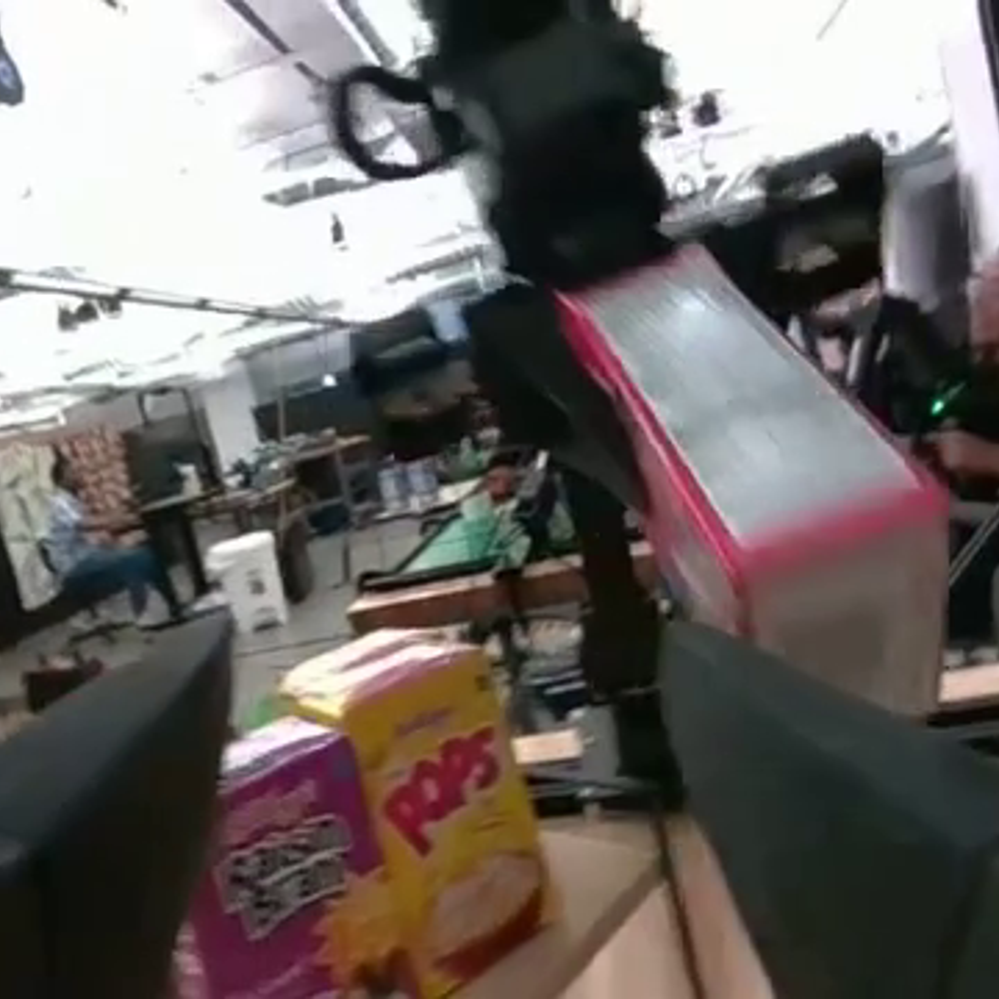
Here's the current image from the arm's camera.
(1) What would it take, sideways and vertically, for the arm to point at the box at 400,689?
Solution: 0.2cm to the left, 13.3cm down
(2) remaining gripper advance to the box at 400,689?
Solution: 21.3cm
